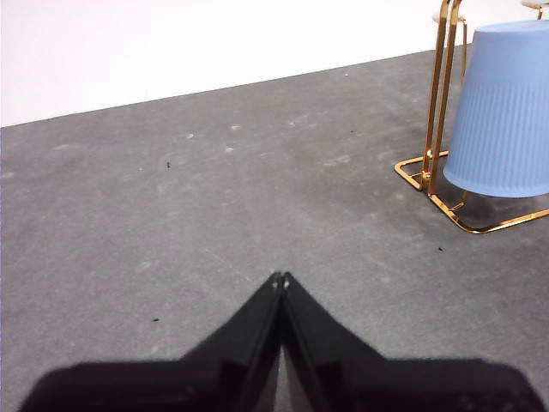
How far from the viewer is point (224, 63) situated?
0.70 meters

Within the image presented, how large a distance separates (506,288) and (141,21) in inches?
25.16

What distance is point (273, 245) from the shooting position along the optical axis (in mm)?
336

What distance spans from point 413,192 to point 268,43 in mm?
450

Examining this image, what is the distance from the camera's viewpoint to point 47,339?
0.28 meters

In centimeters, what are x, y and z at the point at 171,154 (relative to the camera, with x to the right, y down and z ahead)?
(-14.3, -6.7, 50.9)

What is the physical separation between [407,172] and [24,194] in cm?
44.0

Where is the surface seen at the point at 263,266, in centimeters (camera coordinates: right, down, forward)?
(-1.4, 4.9, 31.6)

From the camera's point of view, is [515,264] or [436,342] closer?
[436,342]

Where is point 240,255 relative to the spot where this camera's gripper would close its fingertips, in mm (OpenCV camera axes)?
(-34, 15, 199)

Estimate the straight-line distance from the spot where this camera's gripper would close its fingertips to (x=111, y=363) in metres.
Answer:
0.08

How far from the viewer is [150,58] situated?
670 millimetres

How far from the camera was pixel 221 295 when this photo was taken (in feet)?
0.97

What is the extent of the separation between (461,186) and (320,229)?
0.392 feet

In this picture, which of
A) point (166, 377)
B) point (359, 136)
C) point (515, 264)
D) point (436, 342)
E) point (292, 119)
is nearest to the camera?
point (166, 377)

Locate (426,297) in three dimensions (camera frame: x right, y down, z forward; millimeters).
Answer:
(102, 63, 273)

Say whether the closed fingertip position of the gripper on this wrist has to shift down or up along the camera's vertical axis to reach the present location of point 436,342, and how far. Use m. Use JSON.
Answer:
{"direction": "down", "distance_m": 0.058}

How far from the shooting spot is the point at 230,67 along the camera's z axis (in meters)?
0.71

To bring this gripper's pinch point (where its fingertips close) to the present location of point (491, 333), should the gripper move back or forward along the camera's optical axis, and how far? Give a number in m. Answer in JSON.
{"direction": "forward", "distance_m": 0.111}

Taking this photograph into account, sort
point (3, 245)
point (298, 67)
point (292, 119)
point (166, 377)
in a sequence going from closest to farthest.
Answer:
point (166, 377) → point (3, 245) → point (292, 119) → point (298, 67)

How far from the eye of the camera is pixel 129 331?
0.914 feet

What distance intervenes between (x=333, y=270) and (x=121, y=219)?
0.23 meters

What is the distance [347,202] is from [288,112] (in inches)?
10.15

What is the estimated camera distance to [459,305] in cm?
26.3

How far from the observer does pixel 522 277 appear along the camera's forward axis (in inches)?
10.89

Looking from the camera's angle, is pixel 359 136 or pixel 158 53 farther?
pixel 158 53

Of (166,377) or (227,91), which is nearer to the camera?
(166,377)
